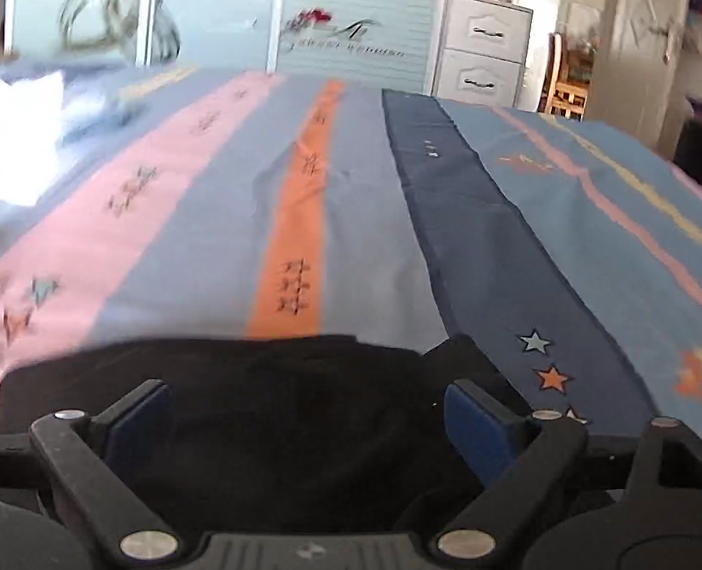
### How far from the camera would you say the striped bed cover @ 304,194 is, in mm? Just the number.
608

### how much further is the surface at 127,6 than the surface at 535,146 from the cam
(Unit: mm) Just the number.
940

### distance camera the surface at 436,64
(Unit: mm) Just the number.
2202

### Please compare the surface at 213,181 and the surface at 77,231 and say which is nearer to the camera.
surface at 77,231

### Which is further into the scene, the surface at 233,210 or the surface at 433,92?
surface at 433,92

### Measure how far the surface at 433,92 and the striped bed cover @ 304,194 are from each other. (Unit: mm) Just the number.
1852

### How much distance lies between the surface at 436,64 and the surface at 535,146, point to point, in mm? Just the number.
1351

